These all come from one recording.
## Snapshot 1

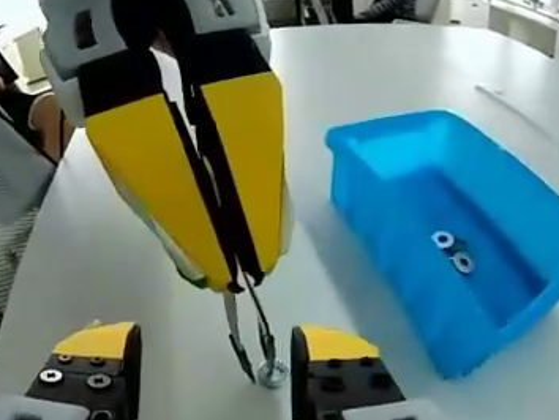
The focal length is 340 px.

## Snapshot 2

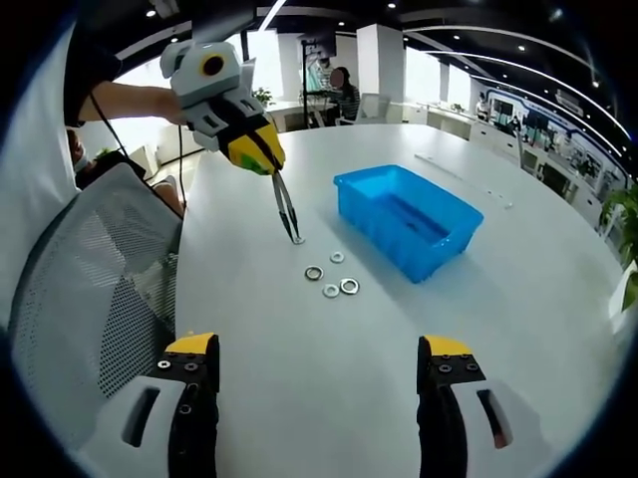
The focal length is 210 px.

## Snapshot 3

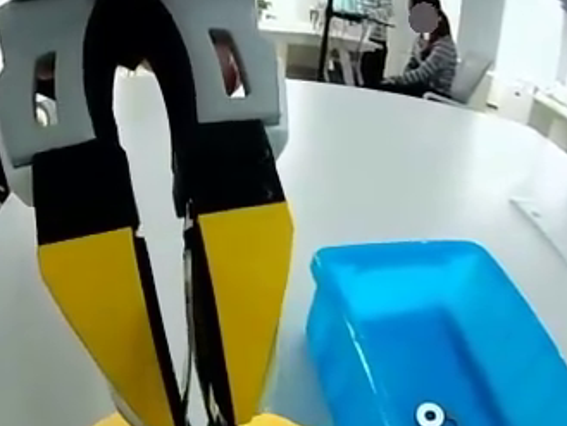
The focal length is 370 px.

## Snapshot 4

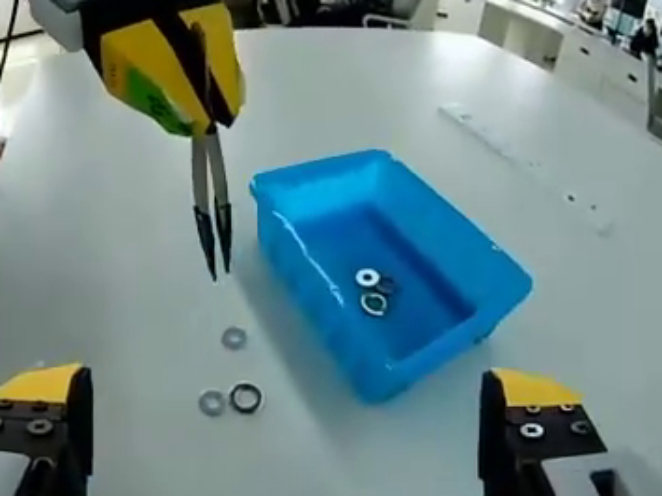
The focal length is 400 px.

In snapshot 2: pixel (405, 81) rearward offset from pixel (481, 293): 299.3 cm
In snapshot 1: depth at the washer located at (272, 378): 14.3 cm
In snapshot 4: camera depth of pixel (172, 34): 12.0 cm
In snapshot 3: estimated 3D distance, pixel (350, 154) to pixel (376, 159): 3.3 cm
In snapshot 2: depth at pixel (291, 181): 37.9 cm
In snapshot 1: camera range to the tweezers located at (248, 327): 16.5 cm
